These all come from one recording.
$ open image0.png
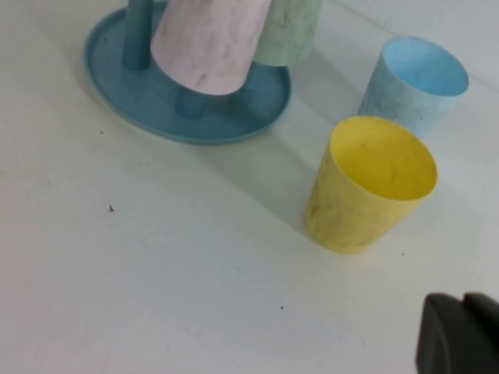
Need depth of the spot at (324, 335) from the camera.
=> around 34.3 cm
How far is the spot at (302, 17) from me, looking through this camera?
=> around 39.3 cm
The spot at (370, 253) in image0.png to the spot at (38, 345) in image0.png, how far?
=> around 24.2 cm
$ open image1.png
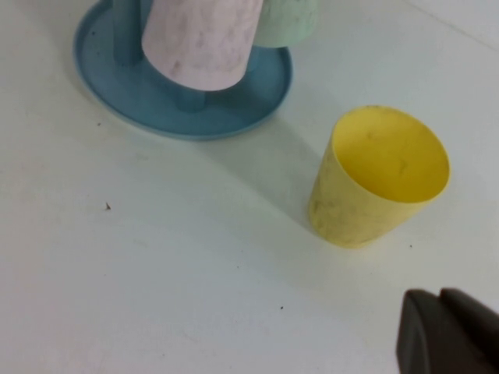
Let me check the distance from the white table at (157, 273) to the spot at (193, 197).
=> around 6.6 cm
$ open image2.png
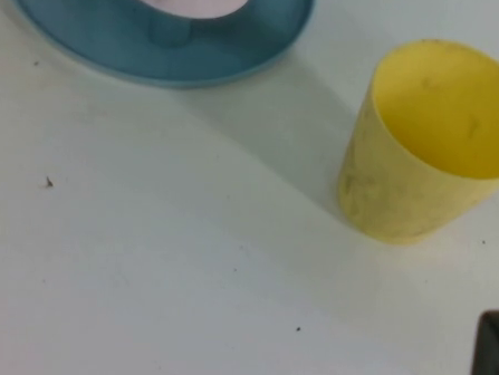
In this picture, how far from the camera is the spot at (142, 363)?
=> around 29.3 cm
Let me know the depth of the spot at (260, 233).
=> around 33.7 cm
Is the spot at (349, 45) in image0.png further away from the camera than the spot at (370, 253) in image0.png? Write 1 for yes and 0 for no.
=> 1
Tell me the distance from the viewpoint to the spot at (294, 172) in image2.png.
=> around 36.0 cm
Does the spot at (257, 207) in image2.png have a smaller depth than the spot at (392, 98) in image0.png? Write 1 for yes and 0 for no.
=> 1
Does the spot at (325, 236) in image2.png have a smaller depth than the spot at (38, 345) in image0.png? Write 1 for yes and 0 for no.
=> 0
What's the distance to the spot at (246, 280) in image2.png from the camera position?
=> around 32.2 cm
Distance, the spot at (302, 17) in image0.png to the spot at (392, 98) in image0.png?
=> around 9.8 cm
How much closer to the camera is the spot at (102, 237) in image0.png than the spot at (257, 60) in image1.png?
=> 7.8 cm
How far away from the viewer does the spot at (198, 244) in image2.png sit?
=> around 32.7 cm
